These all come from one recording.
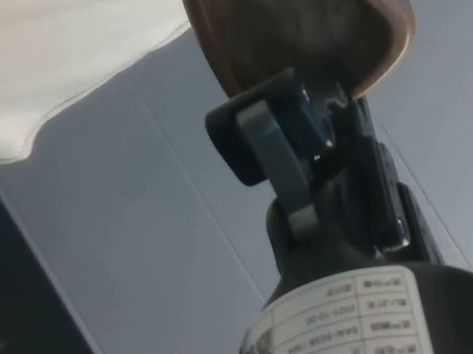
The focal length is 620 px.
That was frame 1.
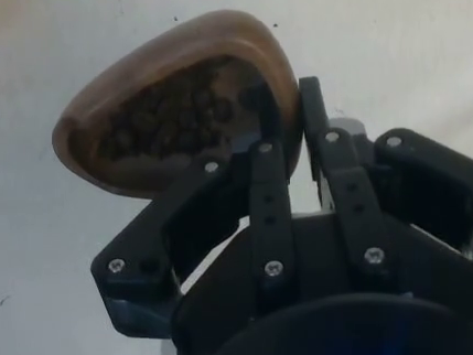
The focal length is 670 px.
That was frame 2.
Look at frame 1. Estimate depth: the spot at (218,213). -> 1.19 metres
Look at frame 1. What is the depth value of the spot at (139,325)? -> 1.27 metres
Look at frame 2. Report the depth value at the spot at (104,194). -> 0.54 metres
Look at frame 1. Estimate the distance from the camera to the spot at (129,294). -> 1.26 metres
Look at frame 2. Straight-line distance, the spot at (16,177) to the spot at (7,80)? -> 0.09 metres
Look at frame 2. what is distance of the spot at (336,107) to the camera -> 0.51 metres
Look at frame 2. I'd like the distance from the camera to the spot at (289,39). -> 0.47 metres
